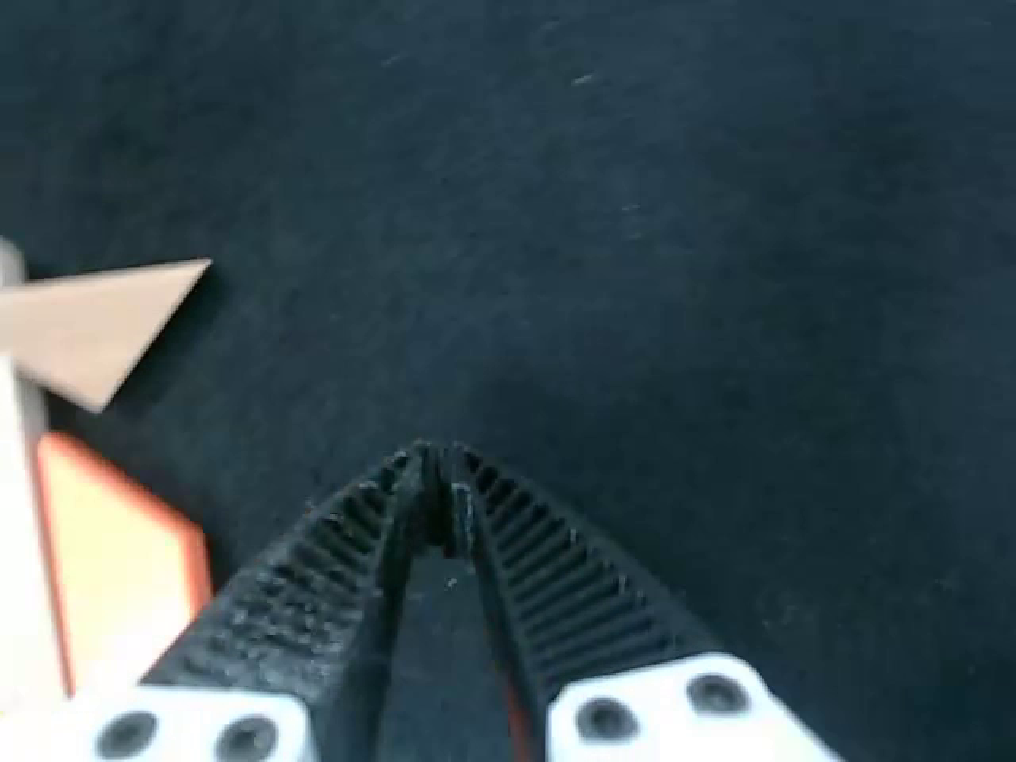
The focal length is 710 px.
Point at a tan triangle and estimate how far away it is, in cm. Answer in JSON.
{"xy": [96, 326], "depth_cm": 14.8}
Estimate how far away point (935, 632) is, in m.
0.15
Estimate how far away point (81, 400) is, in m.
0.15
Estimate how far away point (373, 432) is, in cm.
15.0
